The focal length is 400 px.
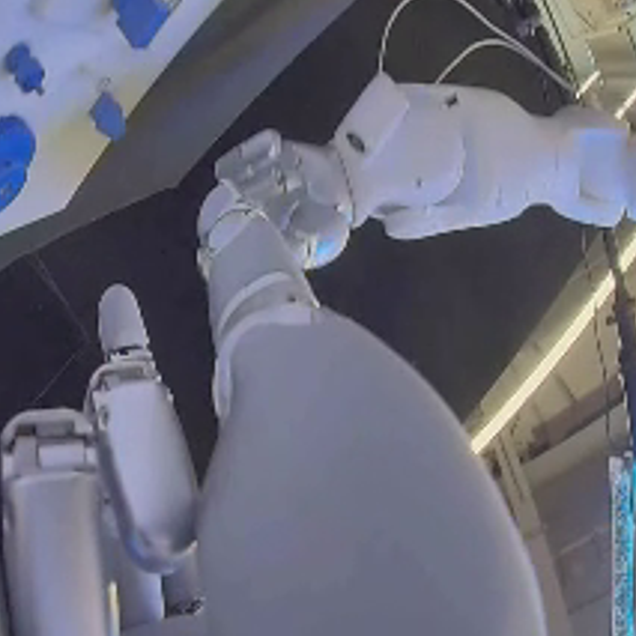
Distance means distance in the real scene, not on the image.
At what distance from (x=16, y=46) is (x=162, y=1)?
70mm

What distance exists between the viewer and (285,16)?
1.381ft

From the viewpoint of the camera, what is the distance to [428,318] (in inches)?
48.91

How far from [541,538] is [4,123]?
9.909 feet

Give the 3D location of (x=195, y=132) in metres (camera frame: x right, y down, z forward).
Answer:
(-0.168, -0.217, 0.543)

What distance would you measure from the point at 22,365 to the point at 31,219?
0.544 metres

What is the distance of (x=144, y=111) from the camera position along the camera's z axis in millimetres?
331

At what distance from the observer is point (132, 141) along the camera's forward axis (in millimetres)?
363

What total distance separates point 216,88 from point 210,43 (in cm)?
13.3

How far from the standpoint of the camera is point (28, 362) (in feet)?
2.236

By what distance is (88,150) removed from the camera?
0.956 feet

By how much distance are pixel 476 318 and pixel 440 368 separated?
0.182 m

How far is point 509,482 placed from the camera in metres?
2.602

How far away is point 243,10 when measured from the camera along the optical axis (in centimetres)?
31.8

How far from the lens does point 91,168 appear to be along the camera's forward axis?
32.5cm

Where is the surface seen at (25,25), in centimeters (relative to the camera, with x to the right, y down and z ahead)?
(-12.0, -10.8, 12.9)

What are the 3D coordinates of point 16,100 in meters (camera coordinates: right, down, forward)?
(-0.151, -0.098, 0.161)

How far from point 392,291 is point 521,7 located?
2.292ft
